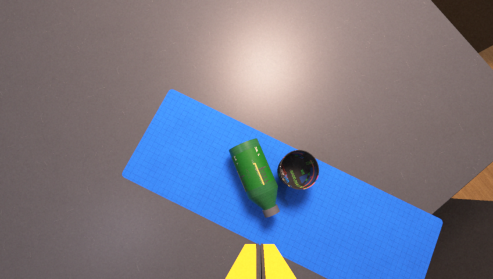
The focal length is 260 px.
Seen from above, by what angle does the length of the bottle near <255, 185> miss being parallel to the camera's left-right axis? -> 67°
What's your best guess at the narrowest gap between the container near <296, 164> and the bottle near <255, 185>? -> 1.1 cm
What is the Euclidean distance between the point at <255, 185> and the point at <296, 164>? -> 11.0 cm
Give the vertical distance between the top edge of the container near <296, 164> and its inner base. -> 5.2 cm
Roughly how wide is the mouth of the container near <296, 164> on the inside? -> 6.9 cm
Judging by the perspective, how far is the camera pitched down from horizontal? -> 80°
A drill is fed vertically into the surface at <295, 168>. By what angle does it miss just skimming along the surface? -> 90°
